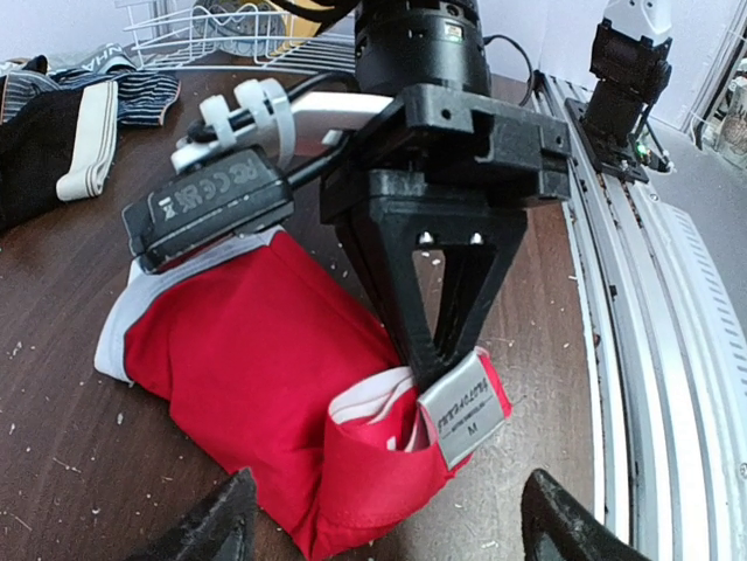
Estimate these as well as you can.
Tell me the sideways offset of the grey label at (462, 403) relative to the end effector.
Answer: Right 28 millimeters
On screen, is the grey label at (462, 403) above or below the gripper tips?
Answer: Above
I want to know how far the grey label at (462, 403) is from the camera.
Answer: About 141 millimeters
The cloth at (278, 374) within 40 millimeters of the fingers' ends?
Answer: Nope
